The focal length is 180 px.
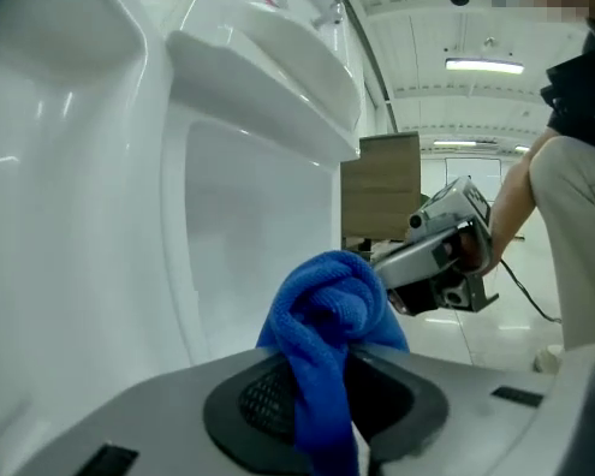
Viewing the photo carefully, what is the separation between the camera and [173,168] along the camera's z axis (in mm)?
111

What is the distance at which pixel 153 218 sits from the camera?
8.7 cm

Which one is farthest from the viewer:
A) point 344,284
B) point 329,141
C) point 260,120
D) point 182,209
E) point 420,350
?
point 420,350

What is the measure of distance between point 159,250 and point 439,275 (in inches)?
10.12

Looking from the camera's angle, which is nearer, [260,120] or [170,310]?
[170,310]

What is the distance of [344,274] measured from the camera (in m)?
0.09

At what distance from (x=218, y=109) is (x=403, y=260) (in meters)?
0.20

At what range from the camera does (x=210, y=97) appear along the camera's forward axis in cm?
12.3

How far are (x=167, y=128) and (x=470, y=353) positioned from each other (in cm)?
59.4

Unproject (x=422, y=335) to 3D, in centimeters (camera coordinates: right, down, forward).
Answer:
(31.1, 24.5, 35.5)

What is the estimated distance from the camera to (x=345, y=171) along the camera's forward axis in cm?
98.0

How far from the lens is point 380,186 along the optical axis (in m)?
0.87

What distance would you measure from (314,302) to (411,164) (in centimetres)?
95.5

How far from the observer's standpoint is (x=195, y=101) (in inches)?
4.58

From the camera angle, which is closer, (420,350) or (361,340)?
(361,340)

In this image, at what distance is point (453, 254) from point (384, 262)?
0.269 feet

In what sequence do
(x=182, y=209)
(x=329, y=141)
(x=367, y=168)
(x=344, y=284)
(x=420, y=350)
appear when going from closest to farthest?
(x=344, y=284) → (x=182, y=209) → (x=329, y=141) → (x=420, y=350) → (x=367, y=168)

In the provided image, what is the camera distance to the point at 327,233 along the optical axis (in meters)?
0.32

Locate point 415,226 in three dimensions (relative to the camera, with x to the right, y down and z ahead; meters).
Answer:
(0.155, -0.017, 0.211)

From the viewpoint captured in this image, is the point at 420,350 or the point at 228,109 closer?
the point at 228,109

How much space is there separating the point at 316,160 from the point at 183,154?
200mm

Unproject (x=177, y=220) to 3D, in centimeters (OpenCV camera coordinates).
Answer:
(-8.3, -1.3, 11.5)

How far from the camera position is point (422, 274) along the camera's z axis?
0.13 metres
